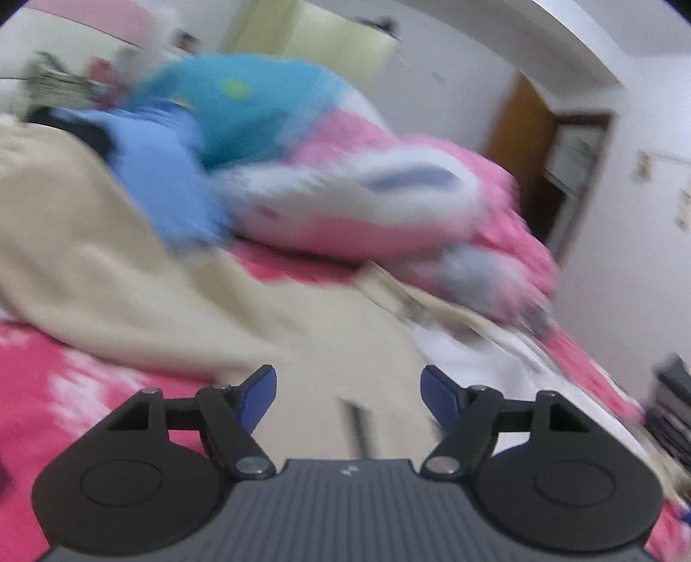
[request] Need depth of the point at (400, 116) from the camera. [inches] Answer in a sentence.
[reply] The depth is 88.3 inches.
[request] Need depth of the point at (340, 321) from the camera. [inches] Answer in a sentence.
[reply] The depth is 15.1 inches.
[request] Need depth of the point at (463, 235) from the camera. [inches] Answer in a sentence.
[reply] The depth is 24.5 inches.
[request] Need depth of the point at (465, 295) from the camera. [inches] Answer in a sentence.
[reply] The depth is 23.5 inches.
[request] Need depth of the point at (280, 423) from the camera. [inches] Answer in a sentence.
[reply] The depth is 8.1 inches.
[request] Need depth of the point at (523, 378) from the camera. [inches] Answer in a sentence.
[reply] The depth is 15.2 inches.
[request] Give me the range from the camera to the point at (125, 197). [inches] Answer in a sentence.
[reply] Its depth is about 9.8 inches.
